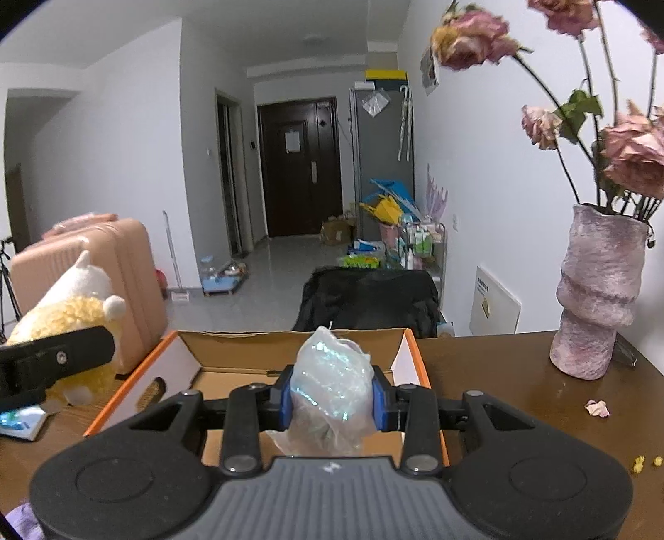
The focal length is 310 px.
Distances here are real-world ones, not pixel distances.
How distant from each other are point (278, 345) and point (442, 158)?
1828 mm

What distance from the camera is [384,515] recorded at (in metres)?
0.042

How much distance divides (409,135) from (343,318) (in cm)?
216.9

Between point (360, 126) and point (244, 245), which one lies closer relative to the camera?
point (360, 126)

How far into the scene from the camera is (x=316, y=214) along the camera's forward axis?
4.627 m

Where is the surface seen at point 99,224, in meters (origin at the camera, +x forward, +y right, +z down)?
(0.375, -0.369, -0.120)

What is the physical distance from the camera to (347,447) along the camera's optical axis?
0.110 metres

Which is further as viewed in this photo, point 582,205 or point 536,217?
point 536,217

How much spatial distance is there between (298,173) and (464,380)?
4.509m

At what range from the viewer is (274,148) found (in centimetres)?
421.2

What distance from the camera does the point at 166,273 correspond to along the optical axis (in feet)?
8.752

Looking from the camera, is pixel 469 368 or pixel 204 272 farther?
pixel 204 272

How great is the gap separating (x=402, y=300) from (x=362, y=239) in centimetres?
200.7

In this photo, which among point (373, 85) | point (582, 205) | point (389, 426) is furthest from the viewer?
point (373, 85)

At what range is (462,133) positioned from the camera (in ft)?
4.330

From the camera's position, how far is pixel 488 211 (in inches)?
46.08

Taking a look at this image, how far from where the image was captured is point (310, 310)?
3.790 ft

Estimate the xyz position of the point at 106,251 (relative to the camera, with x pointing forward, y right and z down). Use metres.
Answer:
(0.345, -0.318, -0.067)

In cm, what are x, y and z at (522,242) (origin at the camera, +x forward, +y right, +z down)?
(90.3, 64.9, -19.5)

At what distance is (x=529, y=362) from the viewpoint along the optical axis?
0.401 m

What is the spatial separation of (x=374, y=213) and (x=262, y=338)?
90.34 inches

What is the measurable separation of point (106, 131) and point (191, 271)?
1.737 meters

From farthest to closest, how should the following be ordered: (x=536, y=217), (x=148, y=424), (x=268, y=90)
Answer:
(x=268, y=90), (x=536, y=217), (x=148, y=424)
